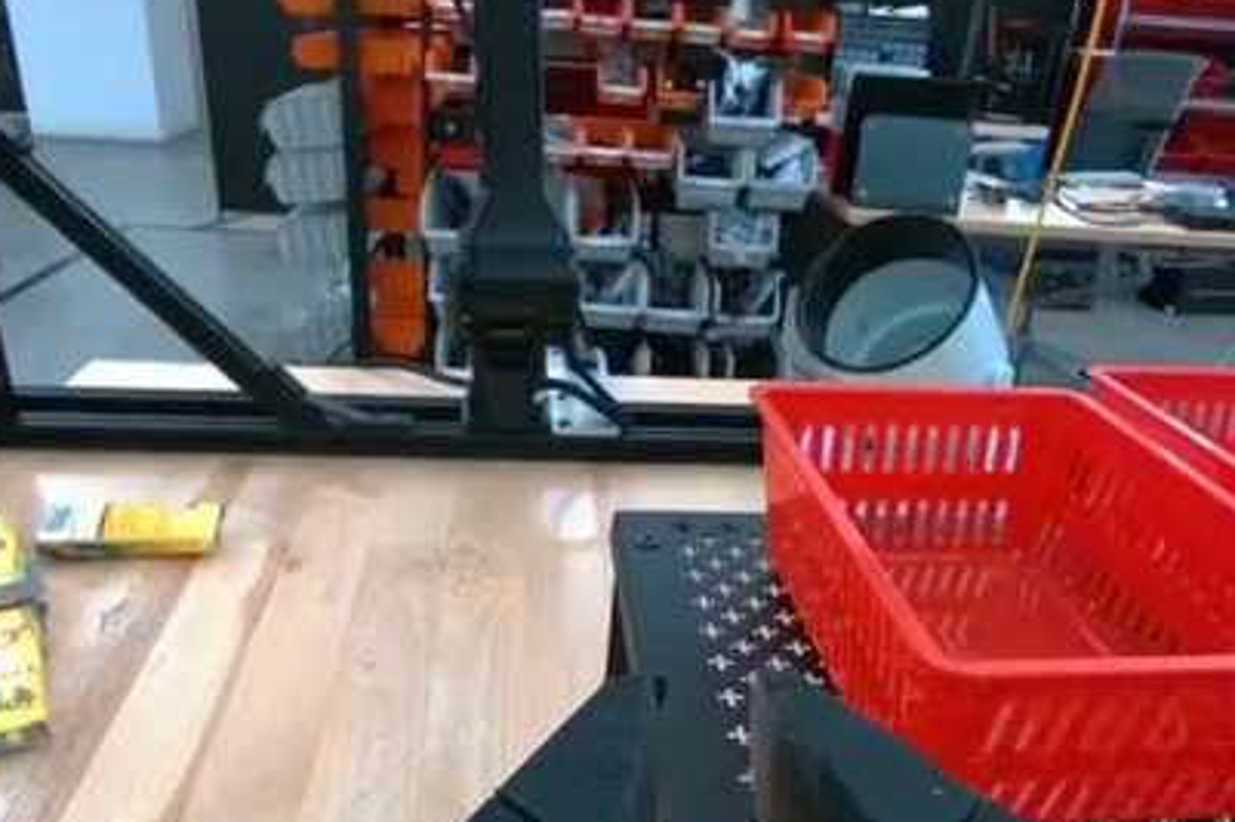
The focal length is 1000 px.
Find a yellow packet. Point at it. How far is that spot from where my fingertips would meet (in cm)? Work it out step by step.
Where the fingertips would meet: at (697, 710), depth ≈ 10.9 cm
Yellow packet: at (93, 531), depth ≈ 57.3 cm
Ahead = object depth − fingertip depth = 57.3 − 10.9 = 46.4 cm
Right of the fingertips ≈ -30.2 cm
Down from the fingertips ≈ -2.4 cm
Straight-line distance = √(ahead² + right² + down²) = √(46.4² + (-30.2)² + (-2.4)²) = 55.4 cm
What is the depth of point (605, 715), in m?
0.09
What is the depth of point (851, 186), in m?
2.23
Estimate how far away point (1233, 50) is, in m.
3.84
